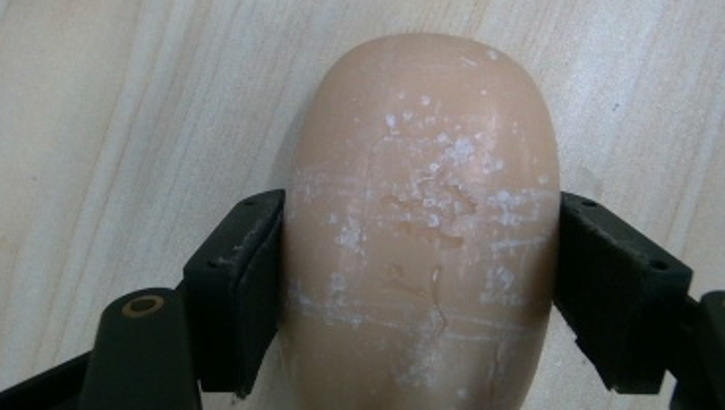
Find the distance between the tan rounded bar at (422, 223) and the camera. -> The distance from the camera to the tan rounded bar at (422, 223) is 72 mm.
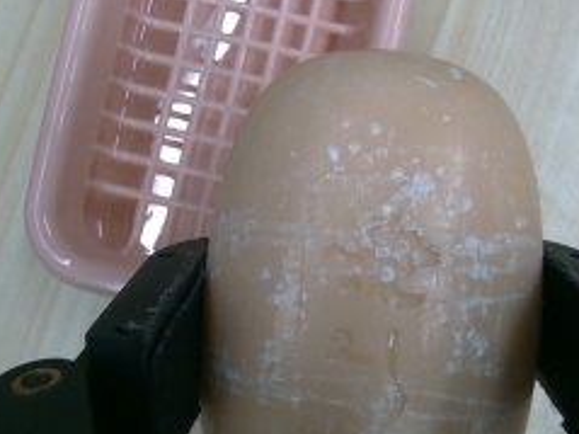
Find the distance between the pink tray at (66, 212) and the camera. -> The distance from the camera to the pink tray at (66, 212) is 144 mm.
